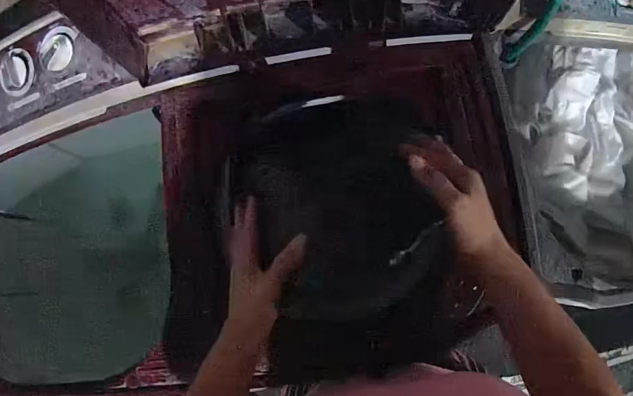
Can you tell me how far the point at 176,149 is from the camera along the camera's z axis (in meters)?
0.517

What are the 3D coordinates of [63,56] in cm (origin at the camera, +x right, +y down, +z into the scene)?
(-31.4, -18.6, 43.4)

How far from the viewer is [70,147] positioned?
2.630 ft

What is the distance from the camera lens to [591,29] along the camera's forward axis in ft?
1.579

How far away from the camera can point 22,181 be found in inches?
30.32

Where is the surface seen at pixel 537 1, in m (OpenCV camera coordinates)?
(0.290, -0.276, 0.465)

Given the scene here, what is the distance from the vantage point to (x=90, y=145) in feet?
2.683

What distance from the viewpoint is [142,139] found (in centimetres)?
85.0

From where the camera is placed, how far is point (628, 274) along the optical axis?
0.523m

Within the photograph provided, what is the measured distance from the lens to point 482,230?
37.1cm

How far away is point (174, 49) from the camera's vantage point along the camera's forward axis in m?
0.443

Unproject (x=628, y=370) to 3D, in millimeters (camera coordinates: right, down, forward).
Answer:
(1217, 635, 1195)
